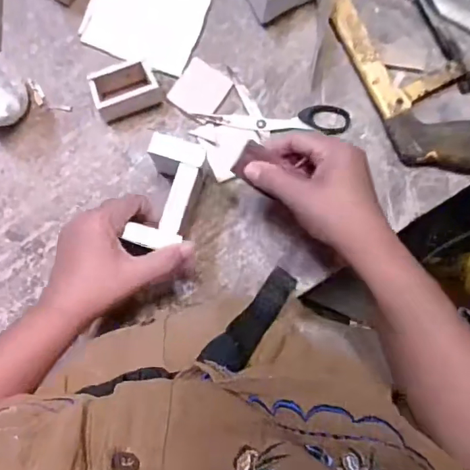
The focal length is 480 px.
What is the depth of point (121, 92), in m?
0.451
